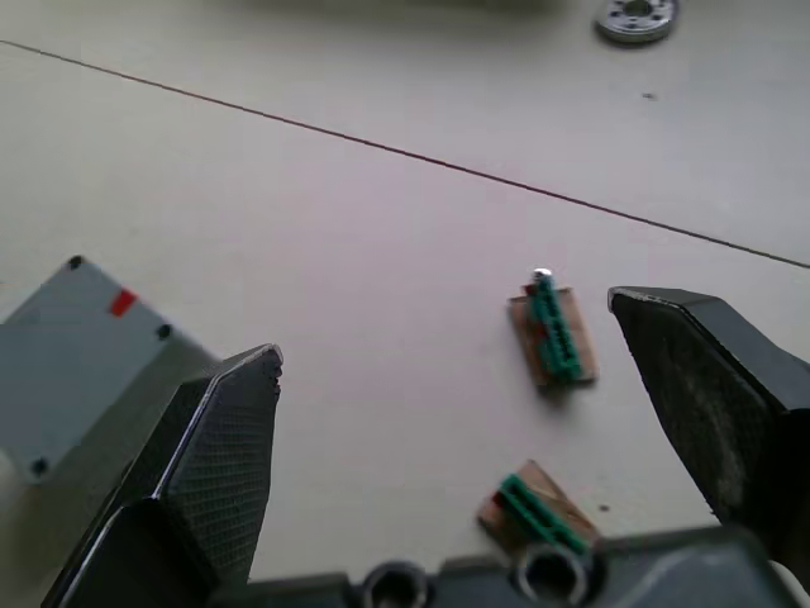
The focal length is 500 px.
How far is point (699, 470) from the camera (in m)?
0.074
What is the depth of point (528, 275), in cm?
22.9
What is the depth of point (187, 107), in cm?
31.3
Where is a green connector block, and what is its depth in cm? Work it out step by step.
Location: (541, 525)
Edge pixels: (527, 533), (550, 510)
Span in pixels = √((550 - 527)² + (533 - 510)²) = 33 px
Actual span ≈ 1.2 cm
Depth = focal length · actual span / span in pixels = 500 · 1.2 / 33 = 18.2 cm
